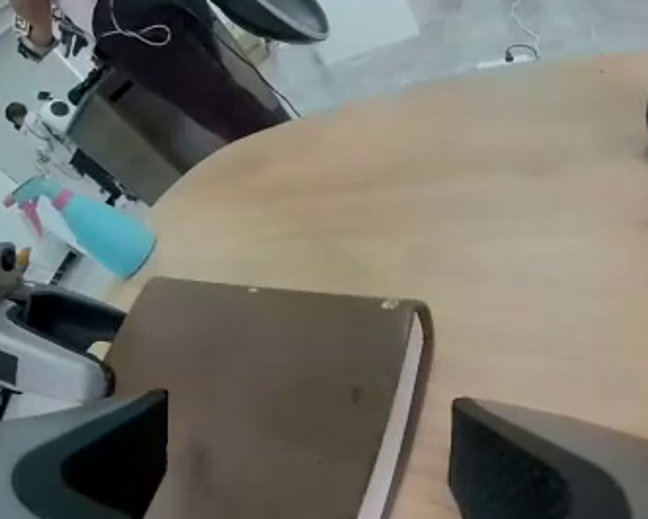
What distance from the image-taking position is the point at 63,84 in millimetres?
2340

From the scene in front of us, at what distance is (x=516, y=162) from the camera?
174 mm

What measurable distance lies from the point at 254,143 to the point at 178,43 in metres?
0.407

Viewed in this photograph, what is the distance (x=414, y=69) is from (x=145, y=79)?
1.191 m

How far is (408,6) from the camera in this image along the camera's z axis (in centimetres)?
136.9

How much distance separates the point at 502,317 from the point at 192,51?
0.768m

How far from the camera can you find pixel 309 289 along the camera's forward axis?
20.4 centimetres

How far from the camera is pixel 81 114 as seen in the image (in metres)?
0.798

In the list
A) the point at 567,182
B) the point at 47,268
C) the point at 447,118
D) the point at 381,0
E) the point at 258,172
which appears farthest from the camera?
the point at 47,268

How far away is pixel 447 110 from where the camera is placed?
239 millimetres

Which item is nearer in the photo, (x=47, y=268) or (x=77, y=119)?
(x=77, y=119)

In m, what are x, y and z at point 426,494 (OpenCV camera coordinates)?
(0.045, 0.101, 0.105)

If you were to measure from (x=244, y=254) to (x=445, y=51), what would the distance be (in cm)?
153.3

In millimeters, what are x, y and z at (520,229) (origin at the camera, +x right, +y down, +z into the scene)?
(111, -17, 151)

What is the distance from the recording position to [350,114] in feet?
1.041

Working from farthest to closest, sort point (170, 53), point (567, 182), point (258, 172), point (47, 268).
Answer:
point (47, 268) → point (170, 53) → point (258, 172) → point (567, 182)

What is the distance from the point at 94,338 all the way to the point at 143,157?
3.242 ft

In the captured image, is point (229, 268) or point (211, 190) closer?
point (229, 268)

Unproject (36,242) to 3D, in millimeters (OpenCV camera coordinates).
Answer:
(-2950, -164, 2247)

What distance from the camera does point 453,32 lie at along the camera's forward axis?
1302 mm

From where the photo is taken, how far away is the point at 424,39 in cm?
139.5

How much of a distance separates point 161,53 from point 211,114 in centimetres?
19.3

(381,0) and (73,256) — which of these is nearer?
(381,0)
